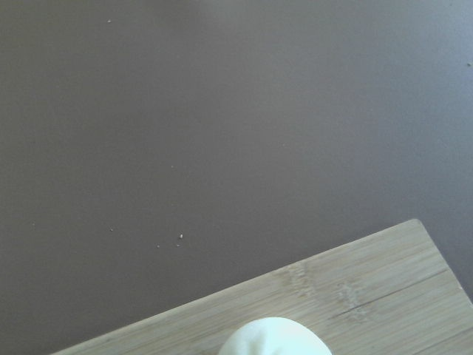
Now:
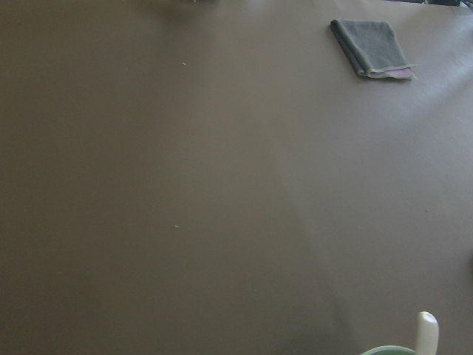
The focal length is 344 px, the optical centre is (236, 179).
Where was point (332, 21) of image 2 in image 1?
out of view
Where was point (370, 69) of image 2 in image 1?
out of view
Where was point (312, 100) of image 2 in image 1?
out of view
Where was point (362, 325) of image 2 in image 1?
out of view
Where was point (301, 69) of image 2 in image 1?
out of view
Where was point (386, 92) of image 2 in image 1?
out of view
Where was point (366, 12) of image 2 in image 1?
out of view
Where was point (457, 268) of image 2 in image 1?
out of view
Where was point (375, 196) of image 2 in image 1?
out of view
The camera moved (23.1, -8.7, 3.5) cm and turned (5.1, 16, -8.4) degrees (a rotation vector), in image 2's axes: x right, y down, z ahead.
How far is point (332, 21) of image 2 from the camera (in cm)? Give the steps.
Same point in image 1: out of view, so can't triangulate
Depth ≈ 61.4 cm
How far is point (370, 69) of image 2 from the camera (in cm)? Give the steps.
Same point in image 1: out of view, so can't triangulate
Depth ≈ 57.0 cm
